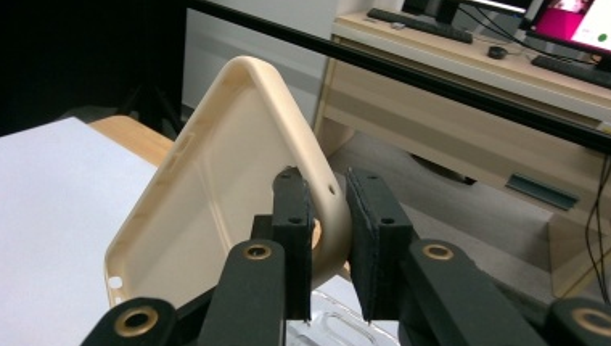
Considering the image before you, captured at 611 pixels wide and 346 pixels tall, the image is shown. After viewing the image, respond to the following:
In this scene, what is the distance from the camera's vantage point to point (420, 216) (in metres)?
1.665

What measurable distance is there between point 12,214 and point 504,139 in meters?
1.360

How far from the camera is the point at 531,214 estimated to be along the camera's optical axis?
73.25 inches

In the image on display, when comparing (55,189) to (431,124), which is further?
(431,124)

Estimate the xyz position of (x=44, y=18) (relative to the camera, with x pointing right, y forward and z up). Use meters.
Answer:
(-0.890, 1.155, 0.526)

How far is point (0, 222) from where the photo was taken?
411mm

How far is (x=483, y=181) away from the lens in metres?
1.350

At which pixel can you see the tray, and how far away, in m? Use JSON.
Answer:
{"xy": [333, 340], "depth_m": 0.309}

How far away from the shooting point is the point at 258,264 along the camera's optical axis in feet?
0.215

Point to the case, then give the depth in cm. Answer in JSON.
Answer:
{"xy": [219, 206], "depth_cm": 17.4}

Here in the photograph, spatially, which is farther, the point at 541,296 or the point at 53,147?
the point at 541,296

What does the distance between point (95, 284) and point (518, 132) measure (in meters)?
1.305

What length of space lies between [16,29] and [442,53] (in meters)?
1.420

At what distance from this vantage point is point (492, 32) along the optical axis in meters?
1.541

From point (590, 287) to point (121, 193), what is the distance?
5.569ft

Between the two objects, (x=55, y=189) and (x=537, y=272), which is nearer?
(x=55, y=189)

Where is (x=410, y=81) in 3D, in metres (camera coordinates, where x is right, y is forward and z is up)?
(0.299, 1.004, 0.261)

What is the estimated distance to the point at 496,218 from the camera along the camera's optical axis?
5.803 feet

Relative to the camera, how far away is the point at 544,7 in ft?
4.414
